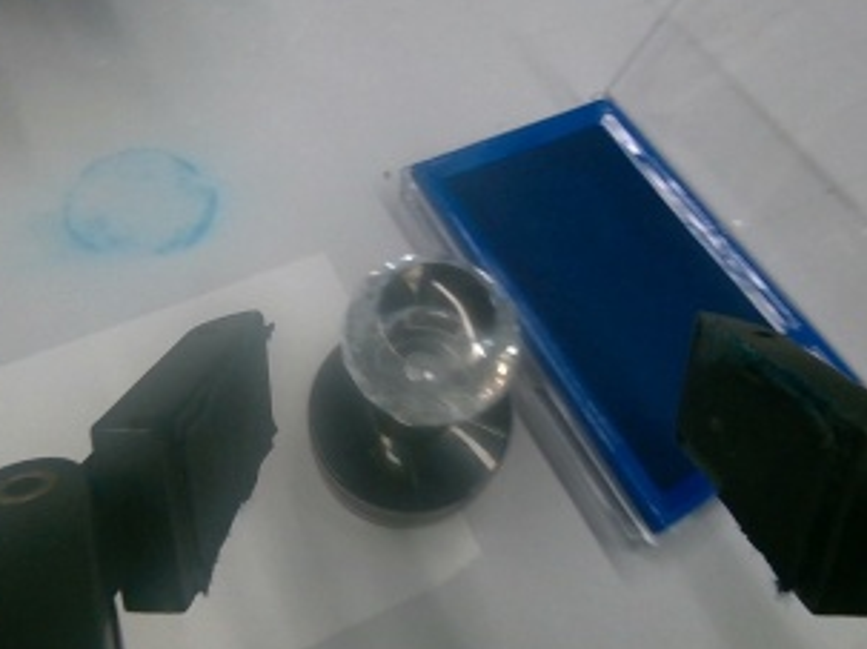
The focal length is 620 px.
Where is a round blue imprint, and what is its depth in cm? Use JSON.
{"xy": [141, 207], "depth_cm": 20.4}
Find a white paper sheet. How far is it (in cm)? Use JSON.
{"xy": [319, 570], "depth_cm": 16.0}
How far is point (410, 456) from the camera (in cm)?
15.2
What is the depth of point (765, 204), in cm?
23.5
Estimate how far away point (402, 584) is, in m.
0.160
